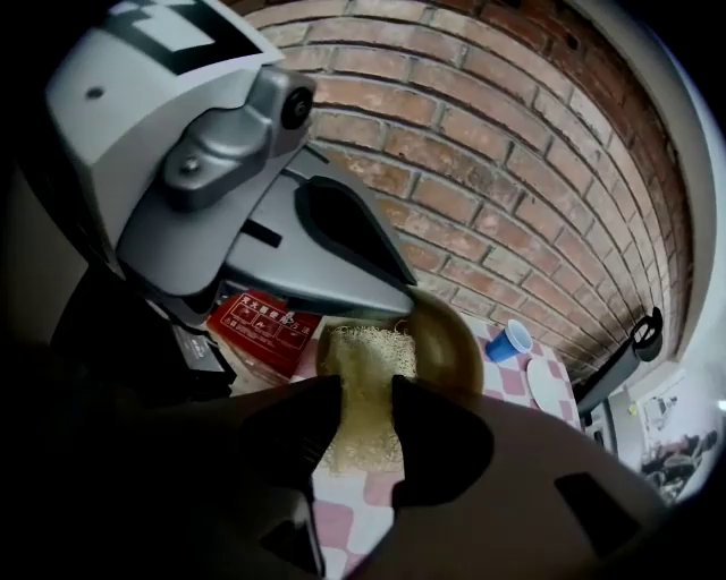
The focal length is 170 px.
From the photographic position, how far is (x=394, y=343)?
9.6 centimetres

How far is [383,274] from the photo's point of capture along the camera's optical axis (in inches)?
4.13

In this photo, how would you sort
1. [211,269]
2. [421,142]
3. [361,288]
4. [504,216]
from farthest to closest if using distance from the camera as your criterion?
[504,216], [421,142], [361,288], [211,269]

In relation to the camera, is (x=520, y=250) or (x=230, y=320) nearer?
(x=520, y=250)

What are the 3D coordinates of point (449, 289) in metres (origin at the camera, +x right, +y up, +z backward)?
(0.195, 0.007, -0.381)

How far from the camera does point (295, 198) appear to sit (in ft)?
0.254

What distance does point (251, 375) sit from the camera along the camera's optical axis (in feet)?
2.771

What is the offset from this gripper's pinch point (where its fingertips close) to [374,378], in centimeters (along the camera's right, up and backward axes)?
(1.1, 0.8, 2.3)

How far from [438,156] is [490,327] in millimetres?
424

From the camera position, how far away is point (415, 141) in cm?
21.1

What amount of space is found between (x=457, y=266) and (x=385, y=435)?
0.349m

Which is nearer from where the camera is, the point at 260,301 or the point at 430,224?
the point at 430,224

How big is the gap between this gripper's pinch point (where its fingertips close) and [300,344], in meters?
0.427

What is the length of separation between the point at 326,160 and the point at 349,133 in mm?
209

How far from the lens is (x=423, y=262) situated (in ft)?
1.154

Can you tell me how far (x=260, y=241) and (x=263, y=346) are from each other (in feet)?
1.607

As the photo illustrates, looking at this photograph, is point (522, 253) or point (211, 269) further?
point (522, 253)

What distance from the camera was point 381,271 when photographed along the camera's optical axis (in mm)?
105

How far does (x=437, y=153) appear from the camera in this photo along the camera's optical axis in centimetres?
21.5

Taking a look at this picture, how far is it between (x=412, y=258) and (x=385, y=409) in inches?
12.57

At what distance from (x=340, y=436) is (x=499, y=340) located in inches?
15.03

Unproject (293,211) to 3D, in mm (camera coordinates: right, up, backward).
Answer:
(-35, 39, -74)

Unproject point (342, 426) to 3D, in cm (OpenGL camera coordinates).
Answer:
(-1.2, -6.6, -7.1)

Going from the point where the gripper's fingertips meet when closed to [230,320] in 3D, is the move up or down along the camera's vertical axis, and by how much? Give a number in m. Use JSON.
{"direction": "down", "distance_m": 0.033}

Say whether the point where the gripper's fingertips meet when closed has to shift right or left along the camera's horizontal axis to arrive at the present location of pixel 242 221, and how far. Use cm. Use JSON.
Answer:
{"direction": "left", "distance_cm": 4.1}

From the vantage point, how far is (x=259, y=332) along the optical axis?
0.459m

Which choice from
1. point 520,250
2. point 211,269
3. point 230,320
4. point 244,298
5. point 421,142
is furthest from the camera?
point 244,298
